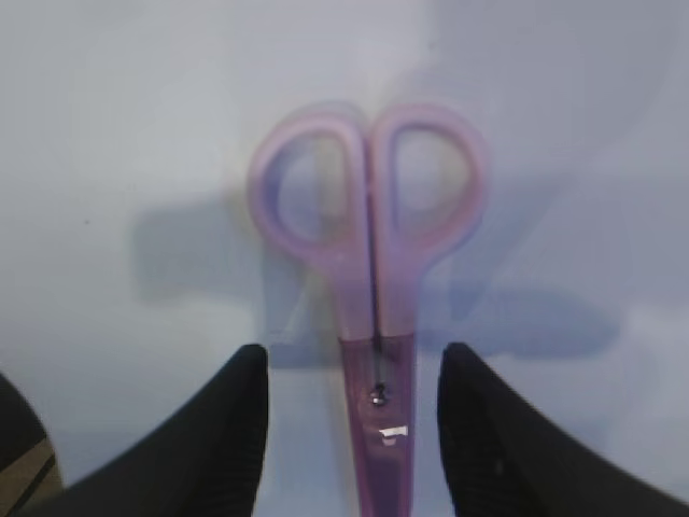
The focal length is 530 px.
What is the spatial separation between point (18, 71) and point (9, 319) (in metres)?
0.060

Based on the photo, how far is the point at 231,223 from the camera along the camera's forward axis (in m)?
0.125

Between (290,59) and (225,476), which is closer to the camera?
(225,476)

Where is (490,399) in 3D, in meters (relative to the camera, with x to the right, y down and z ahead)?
(0.025, 0.027, 0.092)

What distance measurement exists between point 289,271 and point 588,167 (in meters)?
0.074

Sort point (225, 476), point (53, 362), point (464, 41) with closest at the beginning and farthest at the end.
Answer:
point (225, 476) < point (464, 41) < point (53, 362)

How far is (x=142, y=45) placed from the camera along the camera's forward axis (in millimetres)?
110

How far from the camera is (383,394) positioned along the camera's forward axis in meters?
0.140

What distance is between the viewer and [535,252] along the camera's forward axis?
130mm

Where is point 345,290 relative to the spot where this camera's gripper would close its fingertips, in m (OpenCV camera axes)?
(-0.003, -0.023, 0.010)

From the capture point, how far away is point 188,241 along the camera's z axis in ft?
0.414

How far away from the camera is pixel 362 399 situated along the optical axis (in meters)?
0.140

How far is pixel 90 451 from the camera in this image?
5.82 inches

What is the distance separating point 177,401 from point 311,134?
8.1 centimetres

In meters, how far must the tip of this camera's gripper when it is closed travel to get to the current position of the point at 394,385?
0.022

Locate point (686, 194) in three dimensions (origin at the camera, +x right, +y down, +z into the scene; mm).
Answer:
(81, -11, 126)

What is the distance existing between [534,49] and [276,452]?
12.3cm

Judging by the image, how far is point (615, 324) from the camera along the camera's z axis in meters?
0.138

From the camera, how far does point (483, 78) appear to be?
11.5 centimetres

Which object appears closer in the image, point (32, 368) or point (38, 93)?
point (38, 93)

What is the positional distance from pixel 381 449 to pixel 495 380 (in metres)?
0.059

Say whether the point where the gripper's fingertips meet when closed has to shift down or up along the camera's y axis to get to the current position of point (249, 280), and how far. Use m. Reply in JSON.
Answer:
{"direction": "up", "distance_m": 0.026}

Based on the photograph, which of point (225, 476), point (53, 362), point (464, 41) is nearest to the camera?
point (225, 476)

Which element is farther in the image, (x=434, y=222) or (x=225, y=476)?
(x=434, y=222)

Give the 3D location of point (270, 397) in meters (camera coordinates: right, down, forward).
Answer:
(-0.020, 0.042, 0.144)

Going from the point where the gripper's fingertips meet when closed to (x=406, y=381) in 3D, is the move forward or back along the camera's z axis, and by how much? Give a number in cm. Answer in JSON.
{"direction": "forward", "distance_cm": 2.0}

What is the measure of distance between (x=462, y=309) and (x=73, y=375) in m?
0.102
